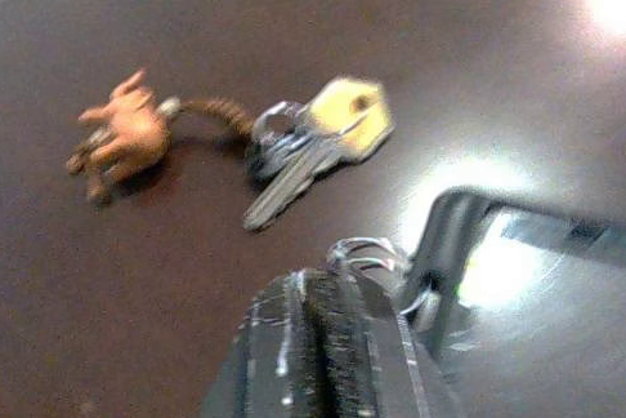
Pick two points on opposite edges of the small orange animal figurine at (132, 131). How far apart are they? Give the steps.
Real size ≈ 5.0 cm
Opposite edges: (67, 162), (202, 99)
Apparent size = √((202 − 67)² + (162 − 99)²) = 149 px
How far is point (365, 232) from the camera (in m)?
0.142
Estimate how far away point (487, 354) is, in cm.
11.5
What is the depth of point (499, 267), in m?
0.126
